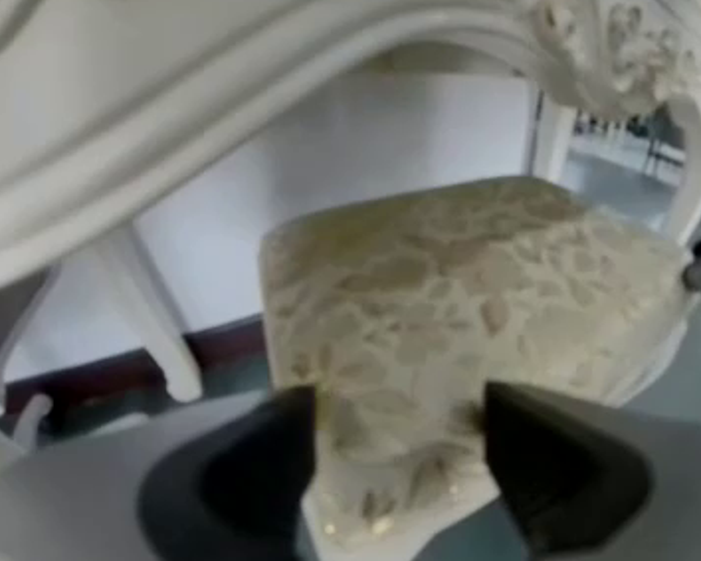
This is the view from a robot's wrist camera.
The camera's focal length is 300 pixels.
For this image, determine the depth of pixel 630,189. ~134.1 cm.
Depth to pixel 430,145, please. ~55.6 cm.
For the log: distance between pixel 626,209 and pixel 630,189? ~41.7 cm.
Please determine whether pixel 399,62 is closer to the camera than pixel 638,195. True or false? True.
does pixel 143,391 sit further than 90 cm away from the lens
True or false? False.
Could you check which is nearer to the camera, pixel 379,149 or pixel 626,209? Pixel 379,149.
